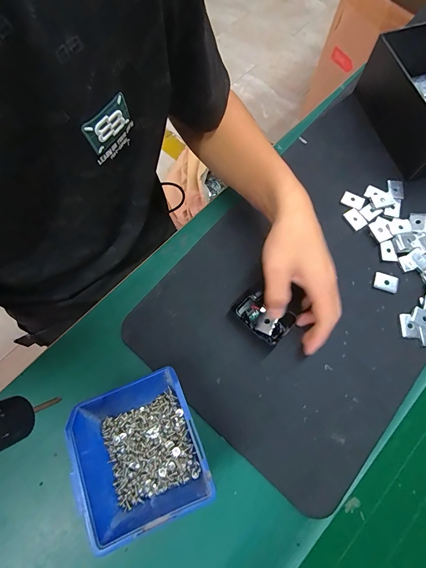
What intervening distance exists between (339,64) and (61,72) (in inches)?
46.85

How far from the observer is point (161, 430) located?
1.057ft

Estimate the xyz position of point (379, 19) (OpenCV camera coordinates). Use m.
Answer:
(0.479, -0.760, 0.862)

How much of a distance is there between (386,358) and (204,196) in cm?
68.3

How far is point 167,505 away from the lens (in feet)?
0.960

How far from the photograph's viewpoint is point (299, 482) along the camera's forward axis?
30.7 centimetres

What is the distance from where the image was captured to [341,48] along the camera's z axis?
101.9cm

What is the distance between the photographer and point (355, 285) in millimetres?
375

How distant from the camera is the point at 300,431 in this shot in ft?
1.053

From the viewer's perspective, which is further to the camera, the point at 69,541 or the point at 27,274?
the point at 27,274

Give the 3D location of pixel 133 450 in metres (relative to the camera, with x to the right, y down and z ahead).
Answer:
(-0.082, 0.173, 0.311)

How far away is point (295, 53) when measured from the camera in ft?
5.220

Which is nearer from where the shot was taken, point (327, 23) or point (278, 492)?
point (278, 492)

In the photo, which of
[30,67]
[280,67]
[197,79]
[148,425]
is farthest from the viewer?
[280,67]

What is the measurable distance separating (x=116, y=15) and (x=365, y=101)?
0.415 meters

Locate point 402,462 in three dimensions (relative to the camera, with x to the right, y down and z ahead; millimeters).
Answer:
(204, 192, 322)

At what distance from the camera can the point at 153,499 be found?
295 millimetres

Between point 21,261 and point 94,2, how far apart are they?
0.898 feet

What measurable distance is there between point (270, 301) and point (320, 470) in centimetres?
18.3

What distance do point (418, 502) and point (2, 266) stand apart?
1.725 feet

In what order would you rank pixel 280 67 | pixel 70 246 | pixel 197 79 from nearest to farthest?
pixel 197 79 → pixel 70 246 → pixel 280 67

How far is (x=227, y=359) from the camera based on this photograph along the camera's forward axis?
34.9 centimetres

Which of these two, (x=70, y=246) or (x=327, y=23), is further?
(x=327, y=23)
